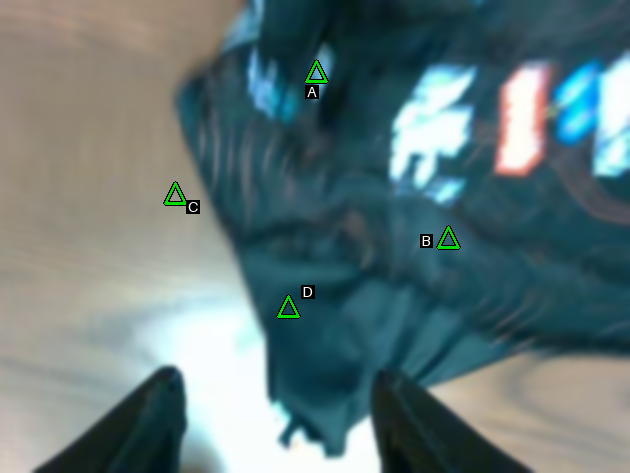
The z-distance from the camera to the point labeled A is 30.2 centimetres.
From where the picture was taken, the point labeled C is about 30.7 centimetres away.
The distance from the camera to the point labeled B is 32.4 centimetres.
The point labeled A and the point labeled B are 15.3 centimetres apart.
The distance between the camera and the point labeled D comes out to 29.8 centimetres.
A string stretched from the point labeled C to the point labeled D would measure 11.7 centimetres.
